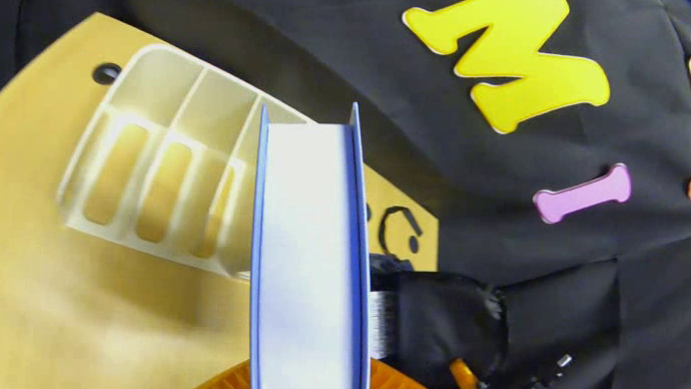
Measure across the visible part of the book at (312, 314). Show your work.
Physical size ≈ 4.4 cm
Endpoints: (250, 314), (368, 314)
Size in the image = 368 - 250 = 118 px
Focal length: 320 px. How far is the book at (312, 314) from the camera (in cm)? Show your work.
Depth = focal length * physical size / size in the image = 320 * 4.4 / 118 = 11.9 cm
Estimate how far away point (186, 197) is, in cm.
46.3
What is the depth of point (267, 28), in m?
0.419
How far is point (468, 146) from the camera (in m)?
0.587
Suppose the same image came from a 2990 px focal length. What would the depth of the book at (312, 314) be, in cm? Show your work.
Depth = focal length * physical size / size in the image = 2990 * 4.4 / 118 = 111.5 cm
